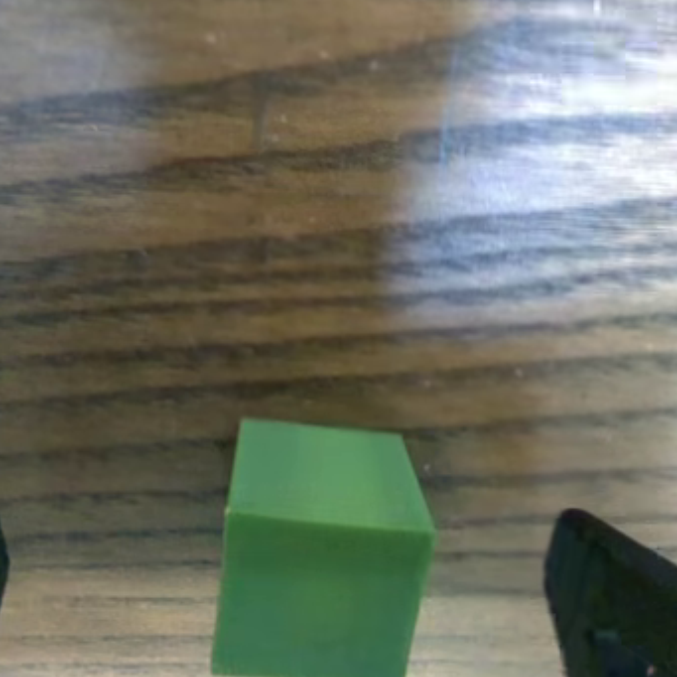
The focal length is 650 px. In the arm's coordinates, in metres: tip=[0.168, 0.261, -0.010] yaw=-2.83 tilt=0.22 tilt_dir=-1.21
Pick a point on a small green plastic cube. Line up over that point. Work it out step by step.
Small green plastic cube: pixel (320, 544)
Where the gripper would land: (274, 541)
Gap right in the picture ≈ 0.005 m
Gap up in the picture ≈ 0.010 m
Picture right, in the arm's axes = (cos(yaw), sin(yaw)) = (cos(-2.83), sin(-2.83)) = (-0.952, -0.307)
Picture up, in the arm's axes = (-sin(yaw), cos(yaw)) = (0.307, -0.952)
Move = gap right × picture right + gap up × picture up = 0.005 × (-0.952, -0.307) + 0.010 × (0.307, -0.952) = (-0.002, -0.011) m
New position = tip + move = (0.168, 0.261) + (-0.002, -0.011) = (0.166, 0.250) m
Distance to move = √((-0.002)² + (-0.011)²) = 0.011 m
Lined up already (within 0.02 m)? 0.011 < 0.02, so yes
